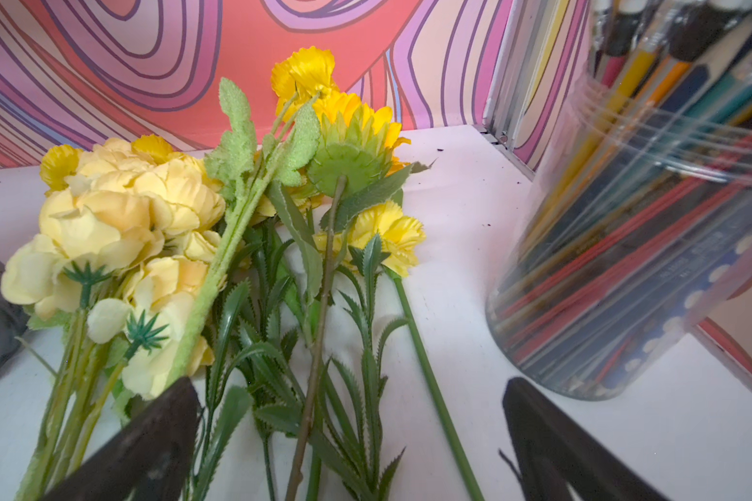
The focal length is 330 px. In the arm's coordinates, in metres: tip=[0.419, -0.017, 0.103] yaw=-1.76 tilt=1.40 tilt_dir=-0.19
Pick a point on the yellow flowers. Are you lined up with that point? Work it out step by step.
Yellow flowers: at (136, 222)
Where the gripper would land if lowered straight down: (348, 480)
Offset right in the picture ≈ -0.111 m
Offset up in the picture ≈ 0.084 m
Picture right, in the arm's axes = (cos(yaw), sin(yaw)) = (cos(-1.76), sin(-1.76)) = (-0.188, -0.982)
Picture up, in the arm's axes = (-sin(yaw), cos(yaw)) = (0.982, -0.188)
Move = offset right × picture right + offset up × picture up = -0.111 × (-0.188, -0.982) + 0.084 × (0.982, -0.188) = (0.103, 0.093) m
Goal = tip + move = (0.419, -0.017) + (0.103, 0.093) = (0.522, 0.076) m
Length of the move = √(0.103² + 0.093²) = 0.139 m
Lined up (within 0.02 m)? 0.139 ≥ 0.02, so no
